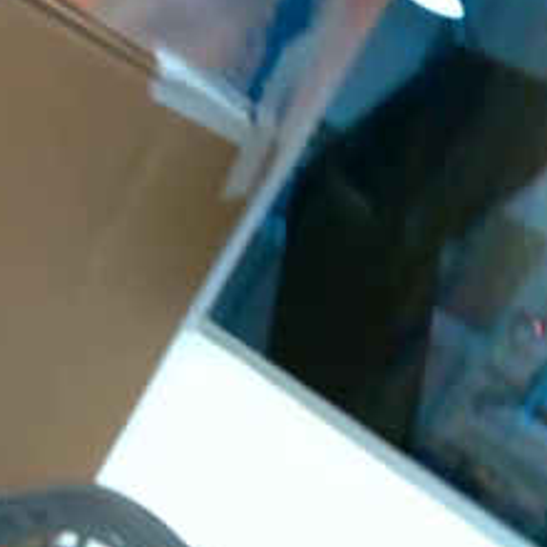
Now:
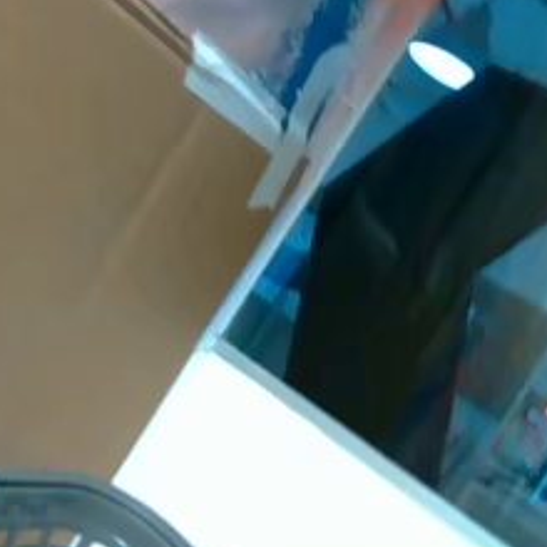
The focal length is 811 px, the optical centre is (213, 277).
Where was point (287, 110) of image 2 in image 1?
[254, 102]
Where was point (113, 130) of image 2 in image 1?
[84, 149]
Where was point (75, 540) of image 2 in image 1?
[74, 540]
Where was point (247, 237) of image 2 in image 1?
[221, 225]
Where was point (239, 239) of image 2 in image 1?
[214, 228]
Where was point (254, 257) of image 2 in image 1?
[229, 242]
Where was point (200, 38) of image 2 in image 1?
[163, 52]
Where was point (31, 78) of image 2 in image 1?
[0, 116]
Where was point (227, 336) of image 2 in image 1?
[209, 314]
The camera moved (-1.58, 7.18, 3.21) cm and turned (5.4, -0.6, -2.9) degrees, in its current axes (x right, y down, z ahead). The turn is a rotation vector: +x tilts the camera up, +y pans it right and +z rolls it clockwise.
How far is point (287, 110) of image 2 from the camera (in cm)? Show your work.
Match in image 1: (254, 102)
Lens distortion: small
Without the rotation = (254, 102) rotated by (-5.4, 0.6, 2.9) degrees = (269, 183)
Parallax in y = 183 - 110 = 73 px
Pixels from centre = 183 - 277 = -94 px
Depth = (focal length × move down - pixels from centre × move ahead) / parallax = (811 × 7.18 - (-94) × 3.21) / 73 = (5822.98 - (-301.74)) / 73 = 6124.72 / 73 = 83.9 cm
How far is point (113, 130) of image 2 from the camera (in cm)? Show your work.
Match in image 1: (84, 149)
Lens distortion: small
Without the rotation = (84, 149) rotated by (-5.4, 0.6, 2.9) degrees = (99, 220)
Parallax in y = 220 - 130 = 90 px
Pixels from centre = 220 - 277 = -57 px
Depth = (focal length × move down - pixels from centre × move ahead) / parallax = (811 × 7.18 - (-57) × 3.21) / 90 = (5822.98 - (-182.97)) / 90 = 6005.95 / 90 = 66.7 cm
